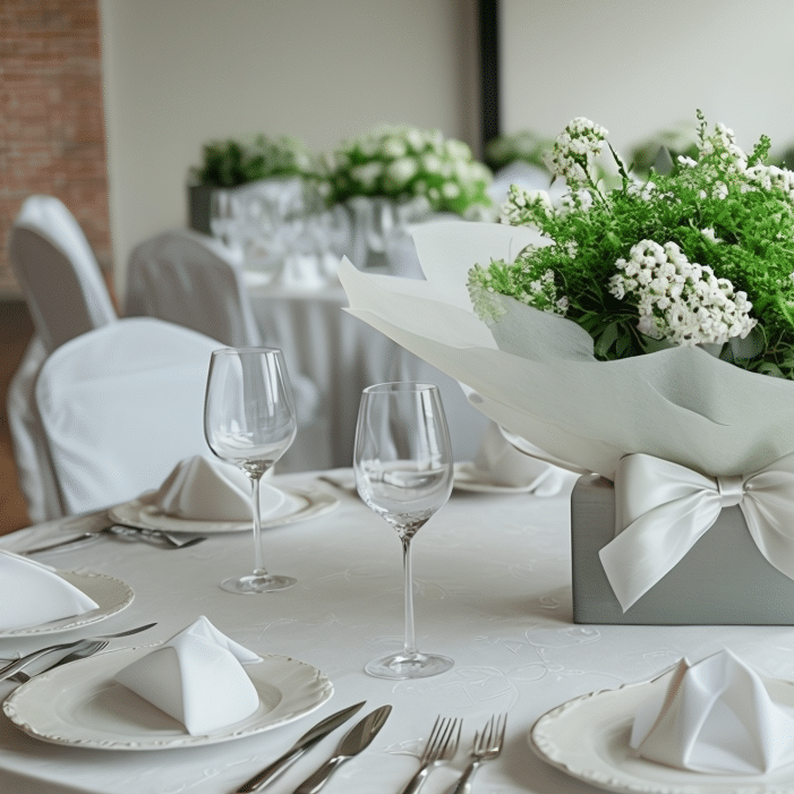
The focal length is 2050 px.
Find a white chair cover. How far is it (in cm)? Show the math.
Position in the image: (53, 325)
Edges: (34, 521), (59, 202)
Apparent size = √((59 - 34)² + (521 - 202)²) = 320 px
True size ≈ 64.0 cm
Distance = focal length · true size / apparent size = 2050 · 64.0 / 320 = 410.0 cm
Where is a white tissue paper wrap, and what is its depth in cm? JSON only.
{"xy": [680, 381], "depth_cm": 165.8}
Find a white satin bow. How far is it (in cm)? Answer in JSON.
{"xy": [773, 510], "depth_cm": 168.5}
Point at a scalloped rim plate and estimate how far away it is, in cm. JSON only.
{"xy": [626, 773], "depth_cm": 138.1}
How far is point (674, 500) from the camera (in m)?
1.69
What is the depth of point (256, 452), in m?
1.77
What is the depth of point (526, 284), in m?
1.73
